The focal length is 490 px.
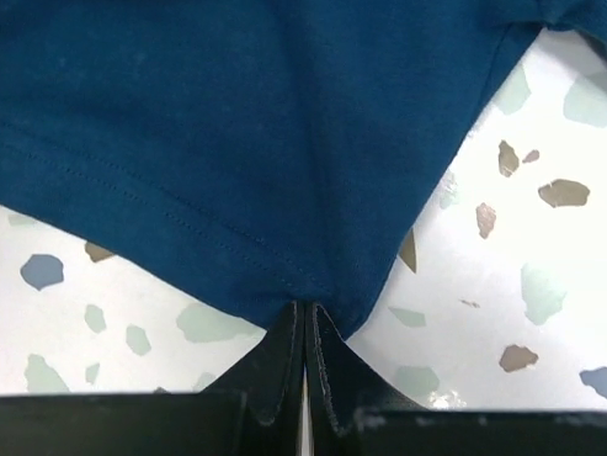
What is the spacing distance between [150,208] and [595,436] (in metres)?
0.140

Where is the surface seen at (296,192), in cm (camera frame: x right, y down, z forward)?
(-0.2, -1.0, 14.7)

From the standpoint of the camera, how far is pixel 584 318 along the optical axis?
0.141 metres

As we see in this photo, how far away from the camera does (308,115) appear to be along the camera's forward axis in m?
0.142

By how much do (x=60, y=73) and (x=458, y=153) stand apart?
122mm

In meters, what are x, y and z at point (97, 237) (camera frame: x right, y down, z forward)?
(-0.066, 0.003, 0.157)

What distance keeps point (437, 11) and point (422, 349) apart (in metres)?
0.097

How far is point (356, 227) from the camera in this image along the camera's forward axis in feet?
0.461

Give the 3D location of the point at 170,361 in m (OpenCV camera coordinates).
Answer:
(-0.045, 0.045, 0.160)

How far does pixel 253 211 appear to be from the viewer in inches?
5.90

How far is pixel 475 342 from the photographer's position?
146 mm

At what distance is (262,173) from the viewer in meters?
0.148

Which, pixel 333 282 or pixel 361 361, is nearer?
pixel 361 361

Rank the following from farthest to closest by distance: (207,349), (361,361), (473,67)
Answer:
(207,349) → (473,67) → (361,361)

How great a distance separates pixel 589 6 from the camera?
0.125 meters

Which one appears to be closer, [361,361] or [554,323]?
[361,361]

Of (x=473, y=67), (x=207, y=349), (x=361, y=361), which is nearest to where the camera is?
(x=361, y=361)

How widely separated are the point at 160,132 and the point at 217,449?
0.434 ft

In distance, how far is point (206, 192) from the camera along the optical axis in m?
0.151

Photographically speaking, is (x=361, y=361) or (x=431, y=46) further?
(x=431, y=46)

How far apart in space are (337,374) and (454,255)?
0.071 m

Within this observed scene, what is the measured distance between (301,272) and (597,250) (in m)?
0.087

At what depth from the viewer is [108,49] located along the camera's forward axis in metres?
0.148
